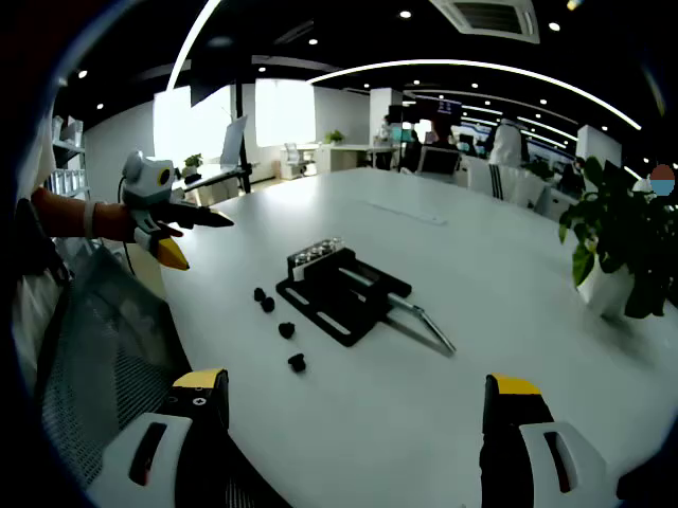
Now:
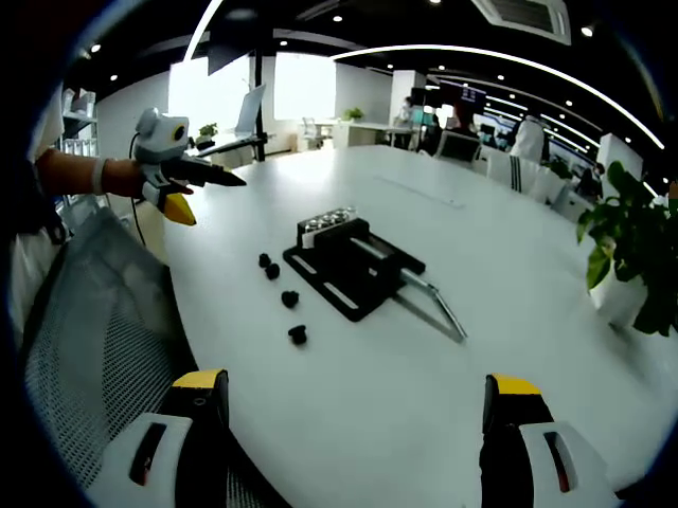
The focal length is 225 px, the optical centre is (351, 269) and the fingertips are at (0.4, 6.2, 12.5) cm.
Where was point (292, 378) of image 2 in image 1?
[295, 403]
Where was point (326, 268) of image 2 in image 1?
[318, 298]
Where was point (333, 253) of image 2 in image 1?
[323, 283]
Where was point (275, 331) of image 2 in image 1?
[275, 361]
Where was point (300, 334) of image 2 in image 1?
[299, 362]
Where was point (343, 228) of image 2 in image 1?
[331, 258]
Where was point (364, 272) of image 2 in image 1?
[354, 299]
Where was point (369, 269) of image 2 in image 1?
[358, 295]
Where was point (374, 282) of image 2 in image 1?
[364, 307]
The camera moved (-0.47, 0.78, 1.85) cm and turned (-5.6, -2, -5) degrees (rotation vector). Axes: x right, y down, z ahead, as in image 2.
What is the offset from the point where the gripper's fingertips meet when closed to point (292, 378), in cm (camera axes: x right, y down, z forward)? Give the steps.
Same point in image 1: (295, 403)
Lens distortion: too large to triangulate
Estimated depth ≈ 17.7 cm
Right of the camera ≈ -5.1 cm
Down from the camera ≈ 9.6 cm
Offset = (right, down, depth) − fingertips = (-5.1, 9.6, 17.7) − (0.4, 6.2, 12.5) = (-5.5, 3.4, 5.2) cm
Between the fingers? no
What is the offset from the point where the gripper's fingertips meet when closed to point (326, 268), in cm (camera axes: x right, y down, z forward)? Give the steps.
Same point in image 1: (318, 298)
Lens distortion: small
Without the rotation = (318, 298) rotated by (5.6, 2, 5) degrees = (325, 273)
Parallax in y = 273 − 268 = 5 px, too small to triangulate
Estimated depth ≈ 28.1 cm
Right of the camera = (x − centre x) × depth ÷ focal length = (326 − 351) × 28.1 ÷ 225 = -3.1 cm
Down from the camera = (y − centre y) × depth ÷ focal length = (268 − 269) × 28.1 ÷ 225 = -0.1 cm
Offset = (right, down, depth) − fingertips = (-3.1, -0.1, 28.1) − (0.4, 6.2, 12.5) = (-3.5, -6.3, 15.6) cm
Between the fingers? no
